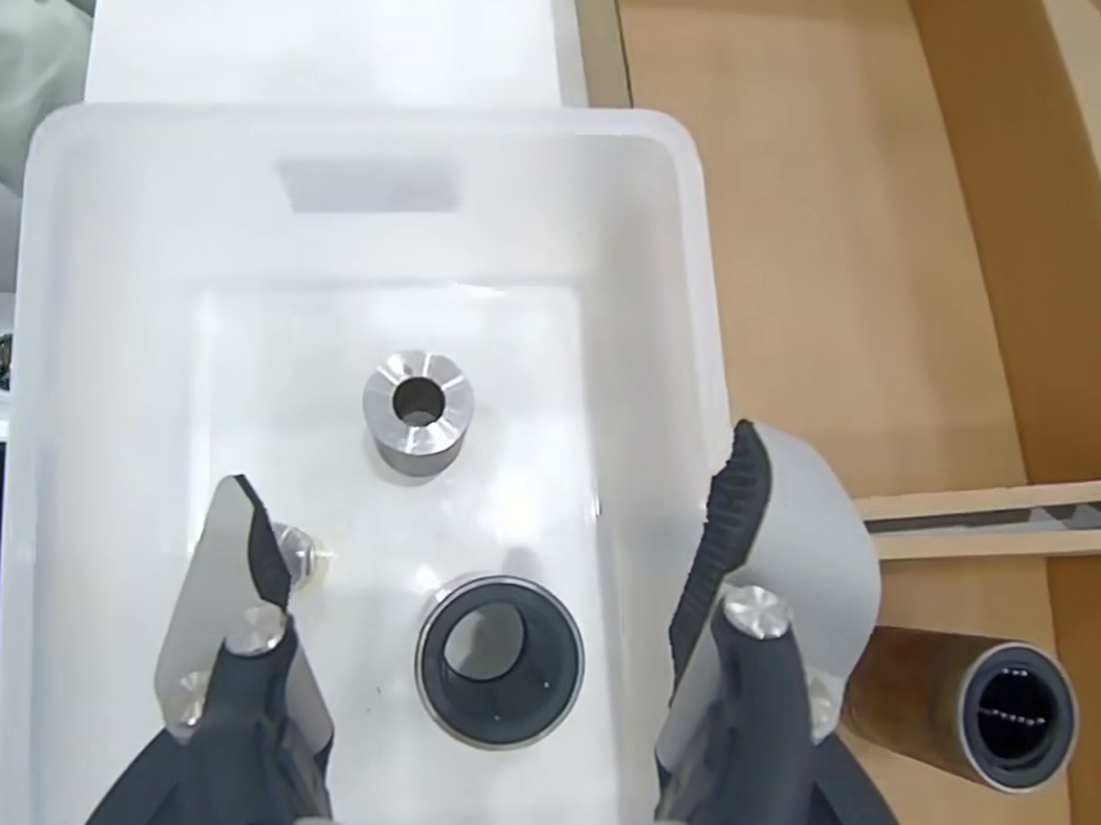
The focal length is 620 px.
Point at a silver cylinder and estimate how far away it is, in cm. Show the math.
Position in the image: (937, 709)
Endpoints: (944, 769), (988, 637)
Size in pixels = sqrt((988 - 944)**2 + (769 - 637)**2) = 139 px
Real size ~ 4.9 cm
Distance from the camera = focal length * real size / size in pixels = 620 * 4.9 / 139 = 21.9 cm
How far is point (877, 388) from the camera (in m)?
0.293
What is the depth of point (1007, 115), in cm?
29.0
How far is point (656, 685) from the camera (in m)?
0.246
